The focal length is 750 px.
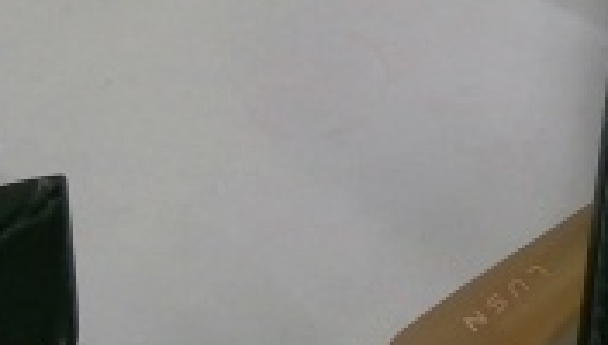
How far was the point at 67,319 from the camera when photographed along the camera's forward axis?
8.6cm

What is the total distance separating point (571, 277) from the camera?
0.138m

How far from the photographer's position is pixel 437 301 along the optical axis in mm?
152

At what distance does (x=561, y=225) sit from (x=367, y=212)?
0.043m

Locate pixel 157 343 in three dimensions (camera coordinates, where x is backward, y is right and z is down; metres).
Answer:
(-0.158, -0.030, 0.035)

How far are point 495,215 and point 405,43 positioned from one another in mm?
61

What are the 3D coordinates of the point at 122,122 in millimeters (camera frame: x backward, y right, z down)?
(-202, -48, -13)

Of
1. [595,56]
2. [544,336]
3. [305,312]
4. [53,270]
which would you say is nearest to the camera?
[53,270]

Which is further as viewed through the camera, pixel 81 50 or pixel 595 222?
pixel 81 50

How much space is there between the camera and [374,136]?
0.603 feet

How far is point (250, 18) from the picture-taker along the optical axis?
8.68 inches

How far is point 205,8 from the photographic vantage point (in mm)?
227

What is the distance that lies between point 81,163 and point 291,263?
6.6cm

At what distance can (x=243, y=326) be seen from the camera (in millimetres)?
157

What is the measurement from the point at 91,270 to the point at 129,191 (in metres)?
0.023

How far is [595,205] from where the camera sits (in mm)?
145

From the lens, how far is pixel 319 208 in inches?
6.79

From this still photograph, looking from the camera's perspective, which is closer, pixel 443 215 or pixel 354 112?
pixel 443 215

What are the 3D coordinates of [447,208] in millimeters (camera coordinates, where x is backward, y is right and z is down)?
(-166, 32, 8)

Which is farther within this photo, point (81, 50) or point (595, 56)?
point (81, 50)

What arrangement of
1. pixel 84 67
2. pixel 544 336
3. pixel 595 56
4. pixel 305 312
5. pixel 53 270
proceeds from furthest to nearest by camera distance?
pixel 84 67
pixel 595 56
pixel 305 312
pixel 544 336
pixel 53 270

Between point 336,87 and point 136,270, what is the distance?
6.8 cm
